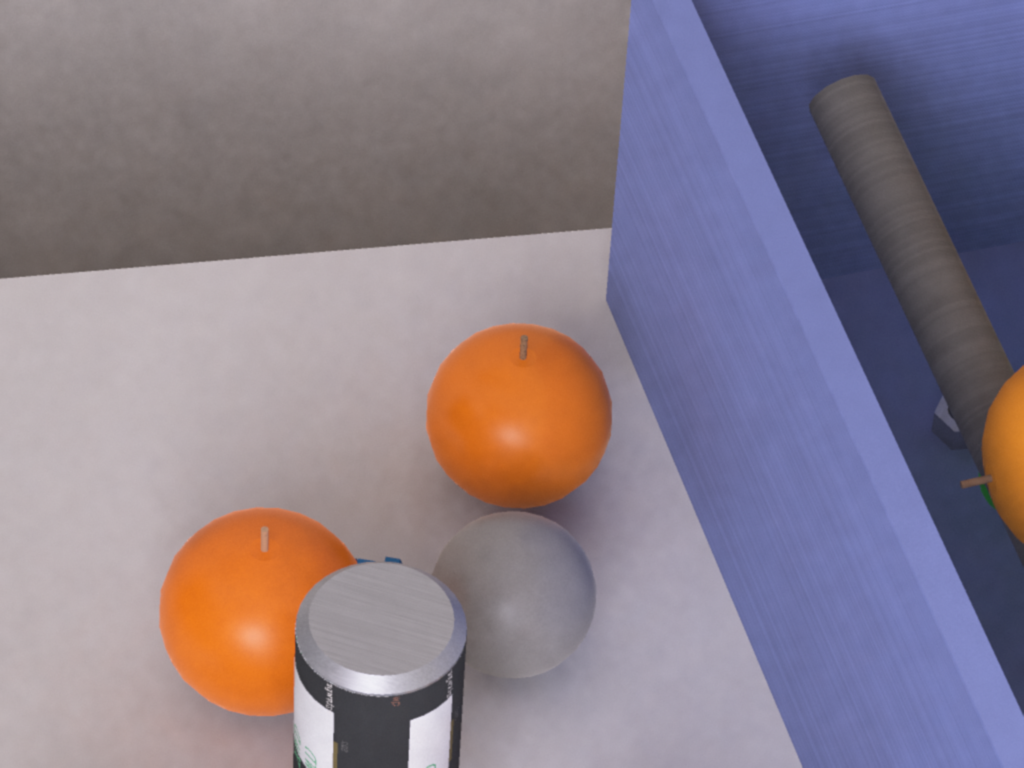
I need to know which is nearer the camera, the spot at (x=982, y=197) or the spot at (x=378, y=756).
Options: the spot at (x=378, y=756) | the spot at (x=982, y=197)

the spot at (x=378, y=756)

the depth at the ball at (x=519, y=592)?
Options: 2.20 metres | 1.11 metres | 1.56 metres | 3.10 metres

1.56 metres

How far is the spot at (x=1000, y=678) from me, looking through this camera?
Options: 1.40 metres | 0.78 metres

1.40 metres

Find out if the spot at (x=694, y=16) is farther than 2 metres from the camera
Options: No | Yes

No

How much distance separates the camera from the spot at (x=967, y=401)?
Options: 0.82 metres | 1.56 metres | 0.43 metres | 2.99 metres

1.56 metres

How far from the camera would you say the spot at (x=1014, y=43) is?
Options: 1.67 metres | 3.37 metres

1.67 metres

Is the spot at (x=845, y=86) less than 4 metres out from the lens?
Options: No | Yes

Yes

